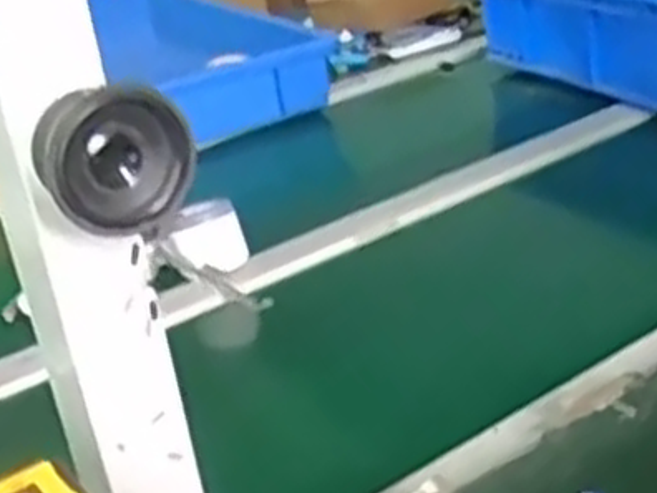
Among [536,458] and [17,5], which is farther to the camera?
[536,458]

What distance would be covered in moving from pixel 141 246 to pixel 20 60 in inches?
3.43

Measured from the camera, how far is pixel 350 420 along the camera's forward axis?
5.462 feet

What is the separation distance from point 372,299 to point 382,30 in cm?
36.9

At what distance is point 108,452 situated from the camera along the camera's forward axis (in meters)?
0.474

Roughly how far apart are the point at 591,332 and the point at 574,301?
0.147 feet

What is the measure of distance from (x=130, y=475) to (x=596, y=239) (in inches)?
36.37

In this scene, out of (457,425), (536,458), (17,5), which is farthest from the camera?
(457,425)

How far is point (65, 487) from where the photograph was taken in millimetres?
421

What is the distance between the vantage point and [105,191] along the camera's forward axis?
0.412m

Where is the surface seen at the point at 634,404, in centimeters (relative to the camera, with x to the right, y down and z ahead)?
(18.3, 9.4, 64.6)

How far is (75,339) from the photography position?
0.454 m

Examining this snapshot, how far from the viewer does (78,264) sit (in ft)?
1.455

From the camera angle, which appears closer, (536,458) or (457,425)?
(536,458)

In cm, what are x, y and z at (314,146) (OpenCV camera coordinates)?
(-1.5, -12.1, 137.8)

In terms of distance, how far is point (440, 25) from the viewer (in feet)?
4.936

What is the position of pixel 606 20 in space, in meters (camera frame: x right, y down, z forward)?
(0.282, -0.229, 1.120)

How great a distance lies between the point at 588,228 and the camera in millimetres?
1306

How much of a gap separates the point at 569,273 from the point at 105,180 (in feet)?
3.330

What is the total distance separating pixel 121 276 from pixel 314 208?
94.7 centimetres

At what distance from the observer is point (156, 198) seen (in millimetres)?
409

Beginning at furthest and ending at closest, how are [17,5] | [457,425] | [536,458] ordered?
1. [457,425]
2. [536,458]
3. [17,5]

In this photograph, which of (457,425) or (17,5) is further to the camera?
(457,425)
